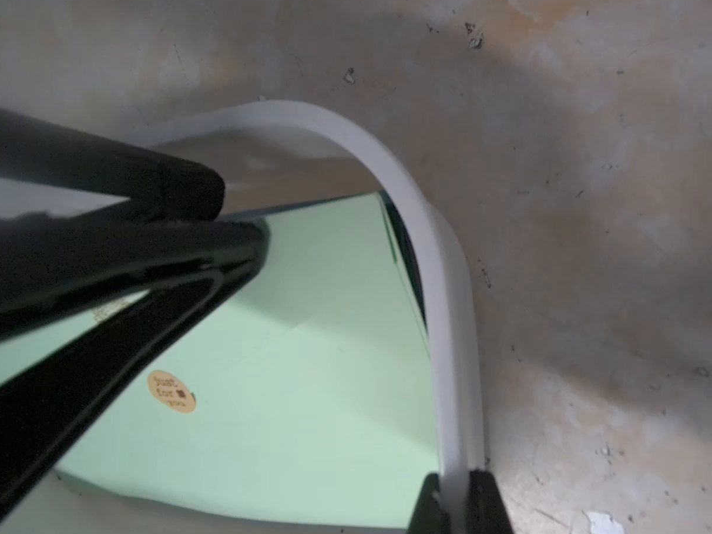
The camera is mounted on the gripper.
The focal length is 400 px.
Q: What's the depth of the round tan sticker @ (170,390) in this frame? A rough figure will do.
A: 180 mm
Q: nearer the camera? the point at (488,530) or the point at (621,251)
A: the point at (488,530)
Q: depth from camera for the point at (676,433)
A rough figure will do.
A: 109 mm
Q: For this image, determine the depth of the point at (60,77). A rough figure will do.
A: 266 mm
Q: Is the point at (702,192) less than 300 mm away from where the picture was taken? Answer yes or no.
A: yes
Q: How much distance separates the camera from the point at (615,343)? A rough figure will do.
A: 119 mm
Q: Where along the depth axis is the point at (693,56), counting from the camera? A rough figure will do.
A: 107 mm
